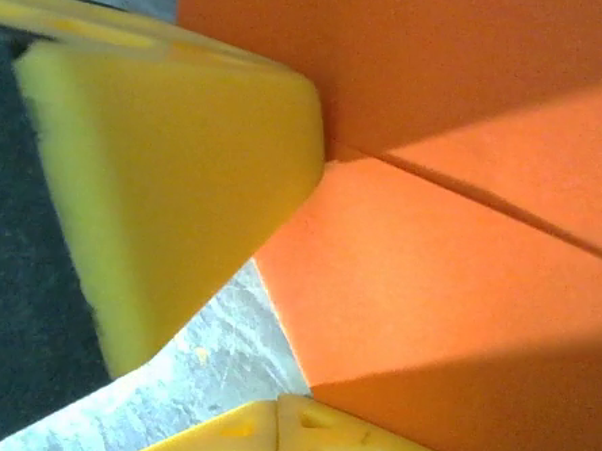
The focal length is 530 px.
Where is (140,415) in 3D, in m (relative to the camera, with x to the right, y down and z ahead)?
(-0.040, 0.048, 0.130)

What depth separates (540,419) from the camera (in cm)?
6.4

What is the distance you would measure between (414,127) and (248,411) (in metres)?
0.051

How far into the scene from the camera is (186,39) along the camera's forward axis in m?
0.071

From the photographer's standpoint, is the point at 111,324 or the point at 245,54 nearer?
the point at 111,324

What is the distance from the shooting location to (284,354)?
91 millimetres

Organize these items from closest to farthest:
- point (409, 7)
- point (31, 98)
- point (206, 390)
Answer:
point (31, 98) → point (409, 7) → point (206, 390)

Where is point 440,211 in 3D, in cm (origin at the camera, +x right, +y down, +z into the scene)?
(1.7, -0.2, 6.7)

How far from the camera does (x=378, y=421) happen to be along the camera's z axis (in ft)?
0.264

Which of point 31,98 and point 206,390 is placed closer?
point 31,98

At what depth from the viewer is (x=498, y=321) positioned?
0.214 ft

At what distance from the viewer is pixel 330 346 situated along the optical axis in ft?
0.274

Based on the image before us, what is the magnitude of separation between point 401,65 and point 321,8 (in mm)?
15

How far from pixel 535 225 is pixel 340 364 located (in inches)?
1.47

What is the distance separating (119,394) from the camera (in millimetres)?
135

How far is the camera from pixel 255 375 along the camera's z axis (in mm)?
98

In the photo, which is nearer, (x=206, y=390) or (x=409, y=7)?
(x=409, y=7)

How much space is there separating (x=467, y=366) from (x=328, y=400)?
0.087 ft

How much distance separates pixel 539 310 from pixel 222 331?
5.9cm

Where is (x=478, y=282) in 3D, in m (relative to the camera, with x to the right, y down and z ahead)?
(0.022, 0.007, 0.066)

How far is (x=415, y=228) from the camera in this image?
0.070 meters

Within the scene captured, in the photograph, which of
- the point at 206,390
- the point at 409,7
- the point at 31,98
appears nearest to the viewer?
the point at 31,98

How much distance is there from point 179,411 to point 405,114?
3.37 inches
